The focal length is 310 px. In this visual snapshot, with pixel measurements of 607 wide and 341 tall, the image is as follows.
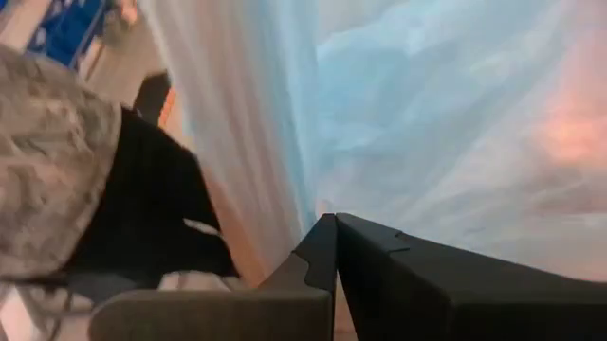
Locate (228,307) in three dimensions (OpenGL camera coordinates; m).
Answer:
(-0.010, -0.017, -0.038)

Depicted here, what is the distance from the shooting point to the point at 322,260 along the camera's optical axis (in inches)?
2.83

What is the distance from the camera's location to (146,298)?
3.9 cm

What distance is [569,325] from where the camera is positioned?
0.036 meters

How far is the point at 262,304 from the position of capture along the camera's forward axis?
3.6 cm

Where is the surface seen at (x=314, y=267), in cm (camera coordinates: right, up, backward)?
(0.2, -2.1, -6.8)

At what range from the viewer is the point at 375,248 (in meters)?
0.076

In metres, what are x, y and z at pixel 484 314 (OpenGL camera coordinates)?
(0.020, -0.016, -0.034)

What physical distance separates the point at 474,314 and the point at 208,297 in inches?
1.26

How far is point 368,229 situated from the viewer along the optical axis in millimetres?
88

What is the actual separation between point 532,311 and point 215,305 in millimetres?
37

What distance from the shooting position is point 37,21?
238.3 centimetres

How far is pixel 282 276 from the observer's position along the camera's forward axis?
6.6 centimetres

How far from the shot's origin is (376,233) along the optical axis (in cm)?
8.4
